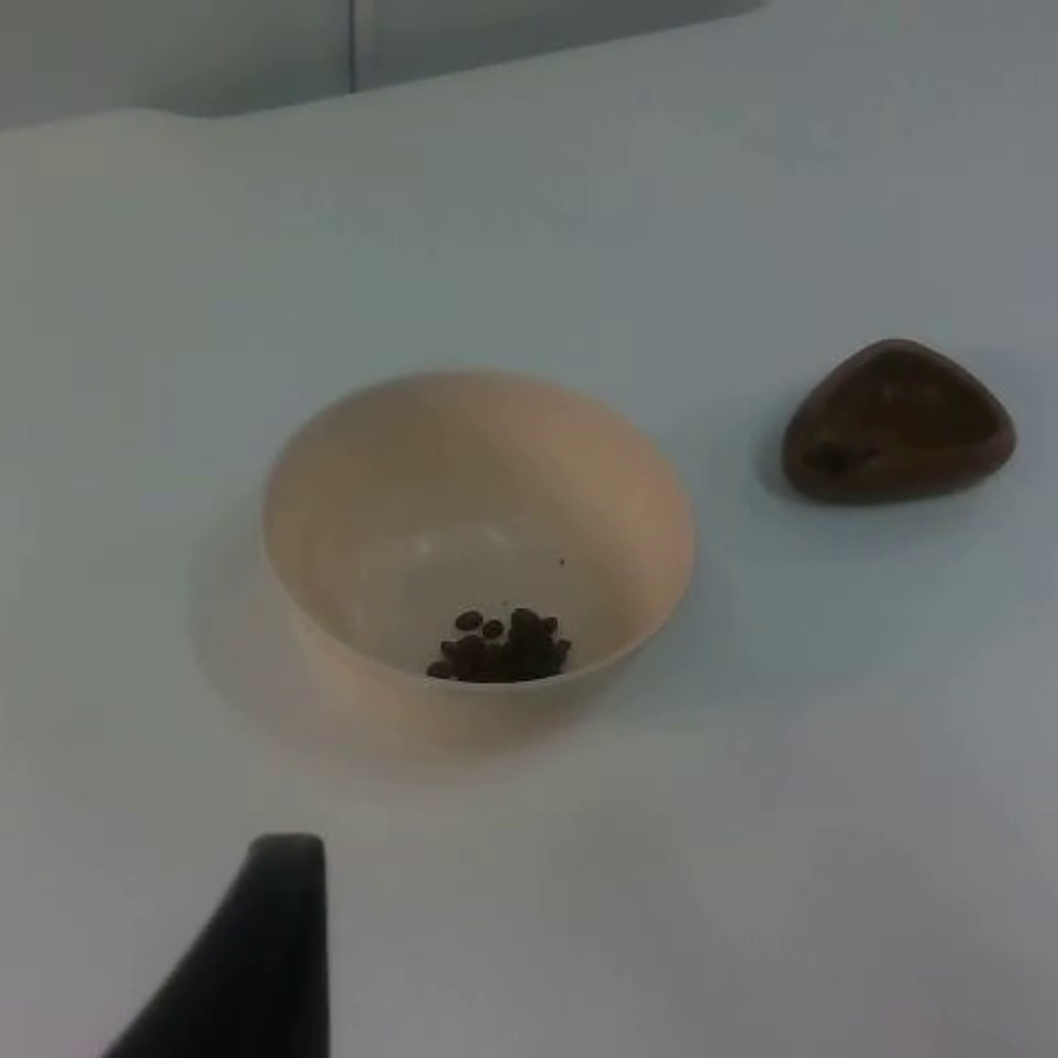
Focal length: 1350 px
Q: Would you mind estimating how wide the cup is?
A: 9.2 centimeters
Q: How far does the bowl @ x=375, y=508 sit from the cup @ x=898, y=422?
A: 22.6 centimeters
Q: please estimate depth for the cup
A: 56.2 centimeters
